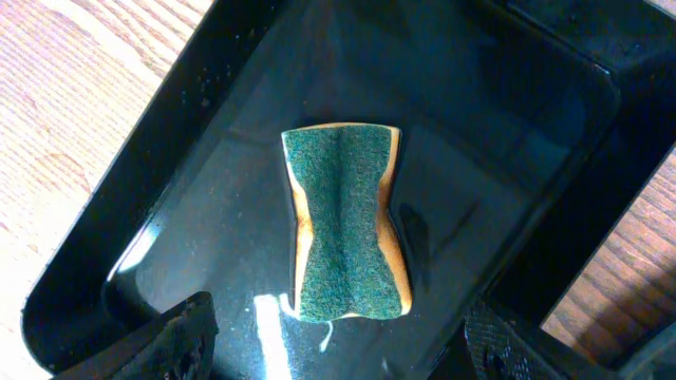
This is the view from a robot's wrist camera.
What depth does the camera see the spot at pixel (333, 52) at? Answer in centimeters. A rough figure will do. It's about 18 cm away.
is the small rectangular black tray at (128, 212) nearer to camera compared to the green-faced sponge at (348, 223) no
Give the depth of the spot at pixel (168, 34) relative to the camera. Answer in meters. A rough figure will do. Maybe 0.19 m.
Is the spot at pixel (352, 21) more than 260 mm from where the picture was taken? no
